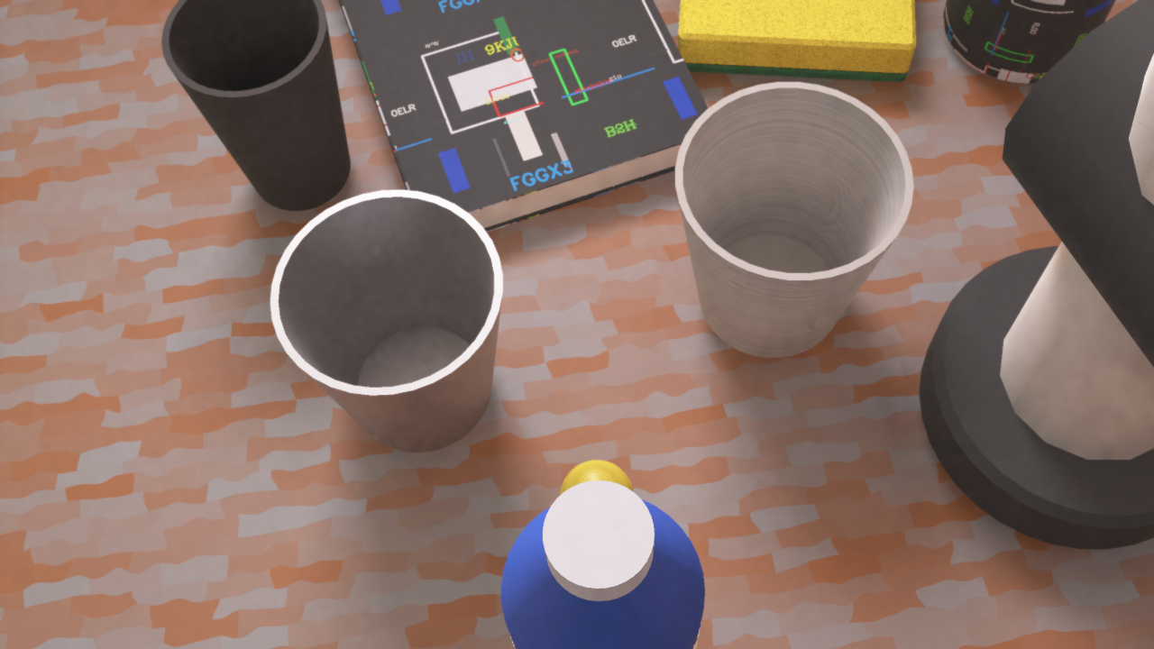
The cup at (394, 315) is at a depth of 56 cm.
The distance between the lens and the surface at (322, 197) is 60 cm.
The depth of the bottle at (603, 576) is 34 cm.
